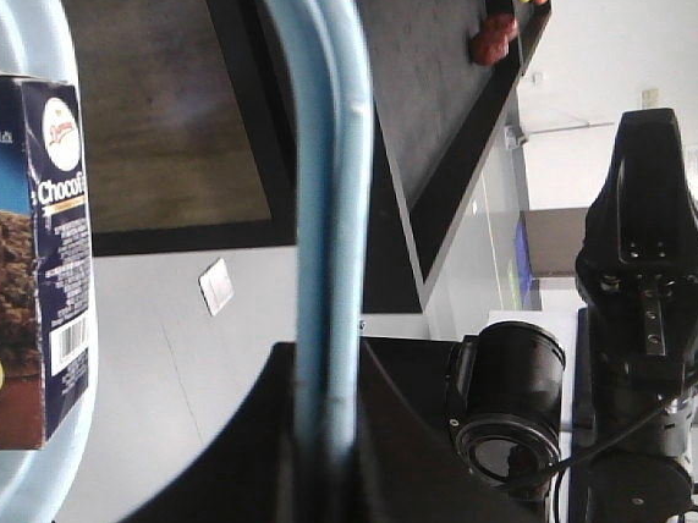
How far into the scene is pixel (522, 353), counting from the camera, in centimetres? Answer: approximately 42.1 centimetres
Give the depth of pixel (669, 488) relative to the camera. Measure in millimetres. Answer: approximately 367 millimetres
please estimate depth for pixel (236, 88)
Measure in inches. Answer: approximately 28.1 inches
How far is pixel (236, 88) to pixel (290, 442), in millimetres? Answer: approximately 680 millimetres
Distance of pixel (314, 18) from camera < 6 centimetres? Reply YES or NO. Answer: NO
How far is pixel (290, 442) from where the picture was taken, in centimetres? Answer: approximately 8.8 centimetres
